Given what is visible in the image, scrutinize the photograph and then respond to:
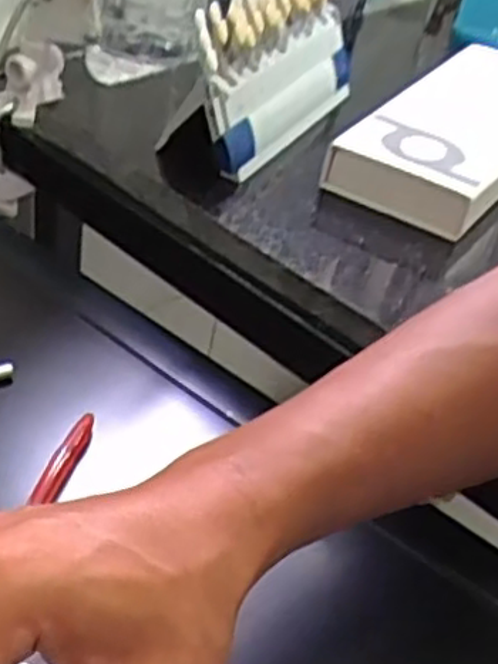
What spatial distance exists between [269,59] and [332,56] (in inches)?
3.77

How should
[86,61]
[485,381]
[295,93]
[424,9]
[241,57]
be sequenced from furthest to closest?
[424,9] → [86,61] → [295,93] → [241,57] → [485,381]

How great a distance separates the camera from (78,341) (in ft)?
1.764

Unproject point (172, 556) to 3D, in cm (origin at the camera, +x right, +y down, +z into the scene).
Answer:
(-2.2, 6.5, 24.6)

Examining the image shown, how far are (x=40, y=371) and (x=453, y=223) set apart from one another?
0.262m

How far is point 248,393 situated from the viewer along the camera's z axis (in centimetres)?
51.1

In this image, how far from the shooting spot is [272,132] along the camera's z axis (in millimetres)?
577

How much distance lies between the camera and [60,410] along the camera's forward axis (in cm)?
57.2

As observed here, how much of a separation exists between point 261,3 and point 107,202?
14.2 centimetres

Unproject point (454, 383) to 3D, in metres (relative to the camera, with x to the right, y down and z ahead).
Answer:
(0.073, 0.020, 0.328)

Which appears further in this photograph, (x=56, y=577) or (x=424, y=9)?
(x=424, y=9)

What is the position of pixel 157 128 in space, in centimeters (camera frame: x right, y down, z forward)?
(-6.7, -13.9, 64.2)

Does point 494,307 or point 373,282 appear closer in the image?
point 494,307

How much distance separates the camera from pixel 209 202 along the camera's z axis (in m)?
0.526

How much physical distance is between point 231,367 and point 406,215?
0.437 ft

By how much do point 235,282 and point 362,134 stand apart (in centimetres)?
12.3

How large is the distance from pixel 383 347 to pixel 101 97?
0.393 m

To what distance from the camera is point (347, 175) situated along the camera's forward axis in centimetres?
55.1

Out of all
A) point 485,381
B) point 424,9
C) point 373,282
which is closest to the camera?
point 485,381

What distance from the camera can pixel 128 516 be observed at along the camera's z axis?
0.251 m

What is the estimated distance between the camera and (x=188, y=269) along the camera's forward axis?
0.530 metres

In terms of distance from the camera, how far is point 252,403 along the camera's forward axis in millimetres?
503

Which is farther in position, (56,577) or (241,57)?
(241,57)
